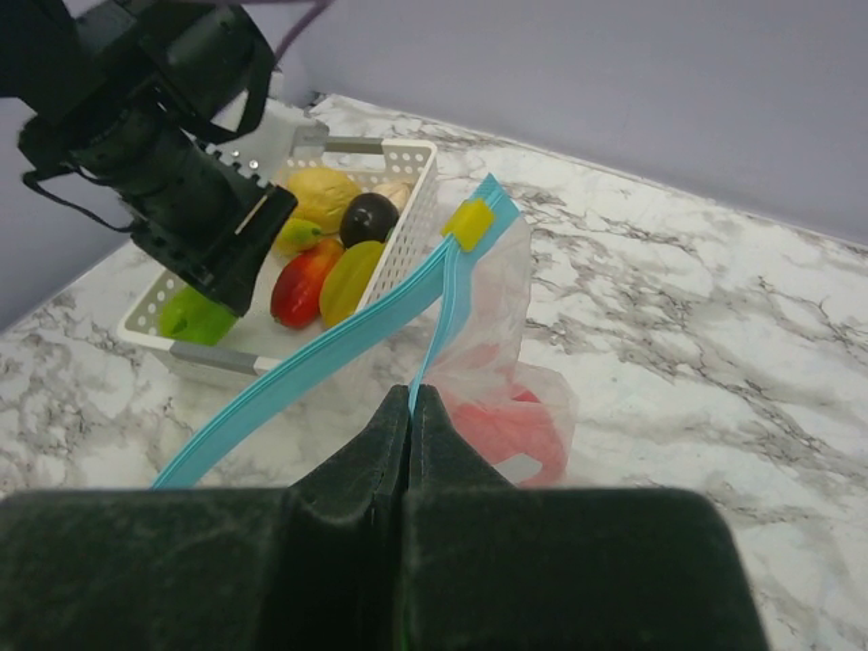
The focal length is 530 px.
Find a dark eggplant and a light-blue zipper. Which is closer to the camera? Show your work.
Dark eggplant: at (372, 216), depth ≈ 52.9 cm
Light-blue zipper: at (444, 274), depth ≈ 15.6 cm
Depths: 15.6 < 52.9
Closer: light-blue zipper
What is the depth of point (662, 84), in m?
0.52
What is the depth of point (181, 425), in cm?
47.9
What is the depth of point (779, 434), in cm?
39.9
